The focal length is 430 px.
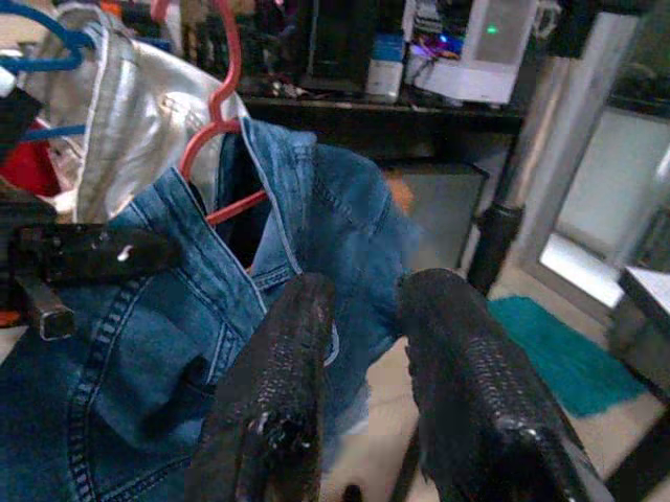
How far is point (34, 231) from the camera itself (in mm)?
205

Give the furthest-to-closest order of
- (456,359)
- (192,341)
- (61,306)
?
(192,341) > (61,306) > (456,359)

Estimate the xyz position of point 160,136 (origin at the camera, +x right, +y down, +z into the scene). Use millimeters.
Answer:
(-138, -86, 335)

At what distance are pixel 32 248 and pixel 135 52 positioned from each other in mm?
185

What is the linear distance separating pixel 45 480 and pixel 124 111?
24.2cm

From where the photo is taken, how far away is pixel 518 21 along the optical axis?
3.664 ft

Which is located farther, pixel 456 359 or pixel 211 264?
pixel 211 264

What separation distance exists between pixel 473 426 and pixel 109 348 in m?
0.236

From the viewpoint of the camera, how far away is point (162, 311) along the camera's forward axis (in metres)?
0.260

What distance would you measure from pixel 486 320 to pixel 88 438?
0.259m

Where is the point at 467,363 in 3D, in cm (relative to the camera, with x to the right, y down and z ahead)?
(2.0, 1.8, 6.5)

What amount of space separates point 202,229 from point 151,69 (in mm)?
162

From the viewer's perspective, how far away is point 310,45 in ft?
3.204

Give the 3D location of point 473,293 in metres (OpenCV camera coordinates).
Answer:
(0.027, 0.009, 0.082)

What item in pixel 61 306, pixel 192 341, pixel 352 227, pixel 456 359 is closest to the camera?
pixel 456 359

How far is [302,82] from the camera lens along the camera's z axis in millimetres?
1003

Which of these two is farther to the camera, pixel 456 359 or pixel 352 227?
pixel 352 227

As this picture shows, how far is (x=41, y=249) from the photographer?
0.681ft

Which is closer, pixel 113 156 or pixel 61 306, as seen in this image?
pixel 61 306

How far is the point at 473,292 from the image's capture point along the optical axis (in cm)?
8.3

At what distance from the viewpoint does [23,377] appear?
0.736ft

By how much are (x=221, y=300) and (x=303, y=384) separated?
0.219 meters

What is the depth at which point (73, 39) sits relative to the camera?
298 millimetres
